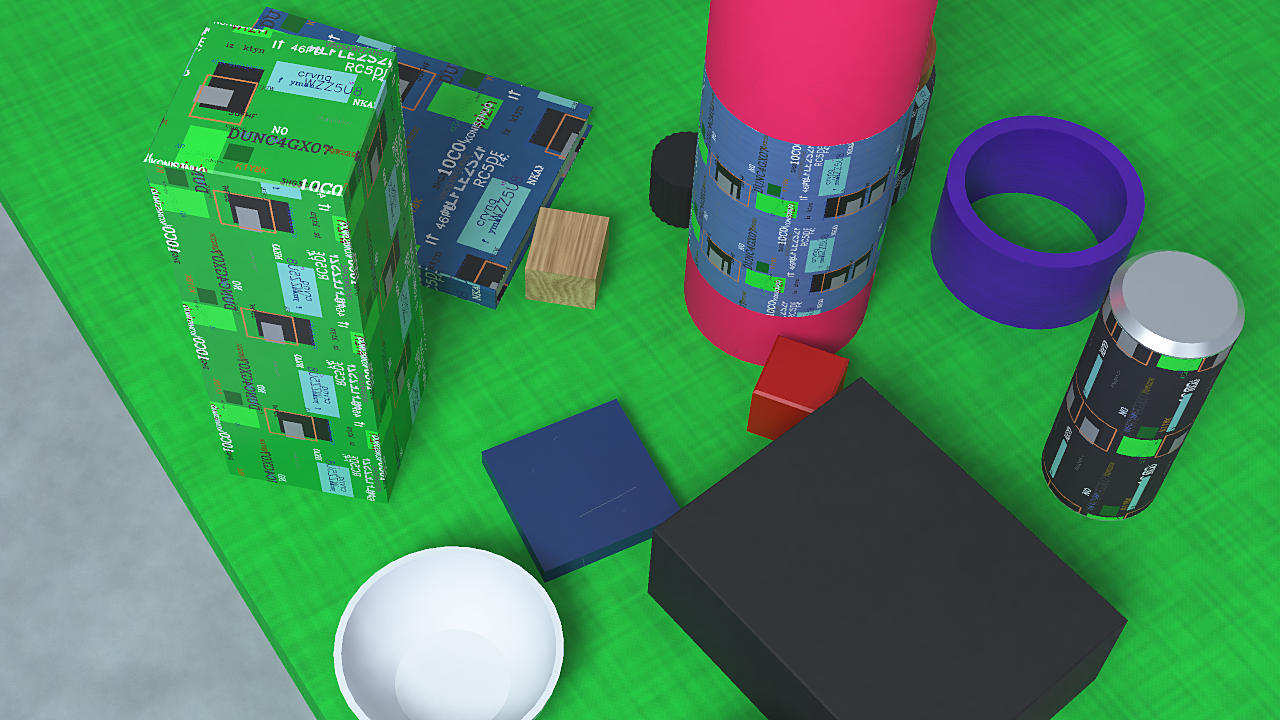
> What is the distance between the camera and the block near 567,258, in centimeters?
about 86.8 cm
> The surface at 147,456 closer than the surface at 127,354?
no
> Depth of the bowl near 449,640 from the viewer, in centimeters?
about 77.6 cm
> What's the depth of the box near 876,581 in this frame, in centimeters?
about 74.1 cm
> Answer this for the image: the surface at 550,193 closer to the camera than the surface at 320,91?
no
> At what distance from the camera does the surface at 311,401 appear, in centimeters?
about 75.8 cm
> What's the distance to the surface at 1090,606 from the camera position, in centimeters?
about 73.8 cm
